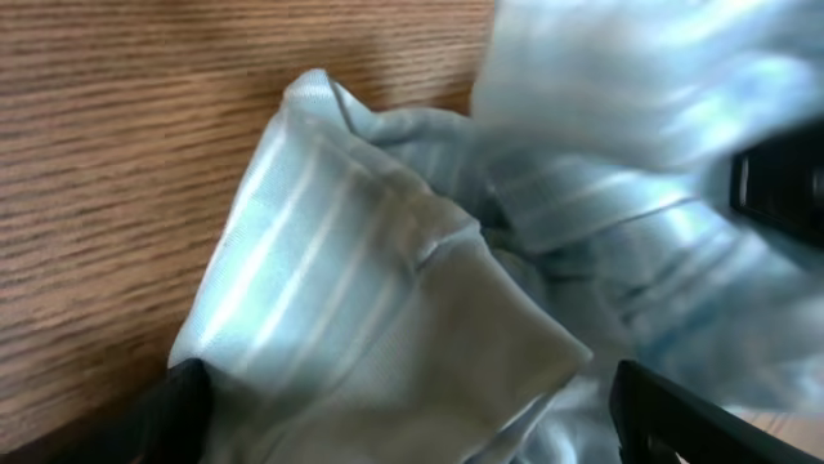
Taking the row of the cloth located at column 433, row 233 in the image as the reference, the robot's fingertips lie below it.
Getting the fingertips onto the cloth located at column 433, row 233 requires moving 1 cm to the right, 3 cm up and 1 cm forward.
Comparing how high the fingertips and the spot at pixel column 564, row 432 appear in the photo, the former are higher.
